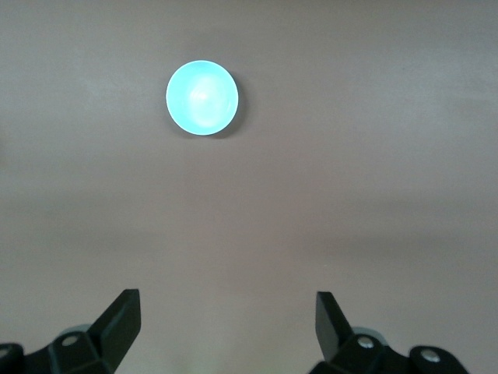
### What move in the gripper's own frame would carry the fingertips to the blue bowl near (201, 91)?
74mm to the left, 187mm up, 397mm forward.

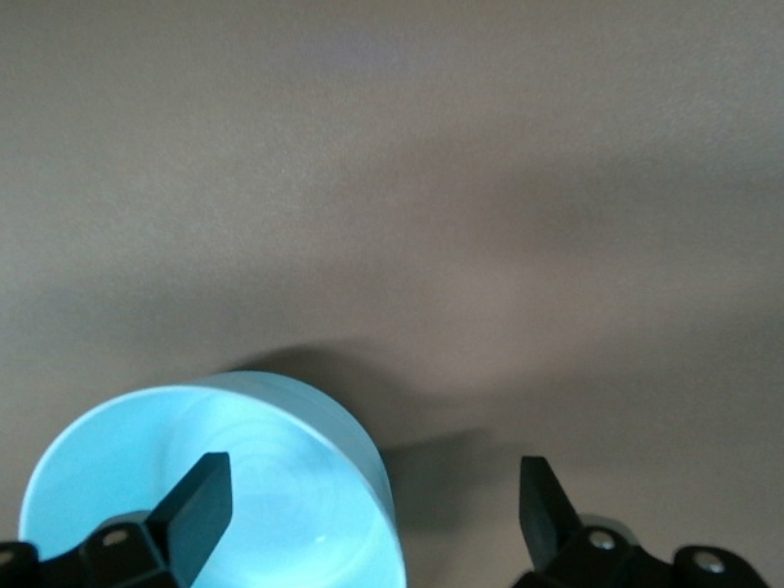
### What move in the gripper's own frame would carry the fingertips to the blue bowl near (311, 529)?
27mm to the left, 35mm down, 20mm forward.

